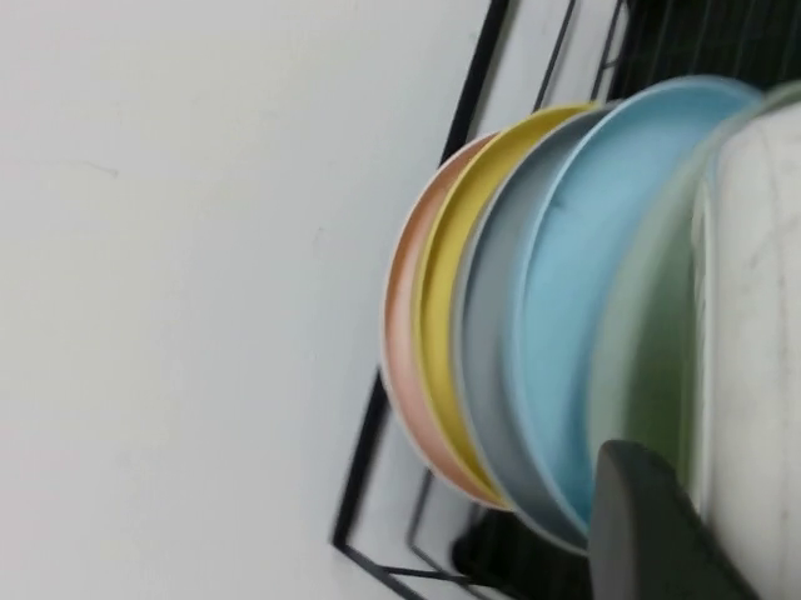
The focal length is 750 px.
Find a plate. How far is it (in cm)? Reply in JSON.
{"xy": [577, 240], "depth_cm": 28.8}
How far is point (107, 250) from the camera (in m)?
0.37
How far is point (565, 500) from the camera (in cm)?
27.4
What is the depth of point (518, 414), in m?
0.27
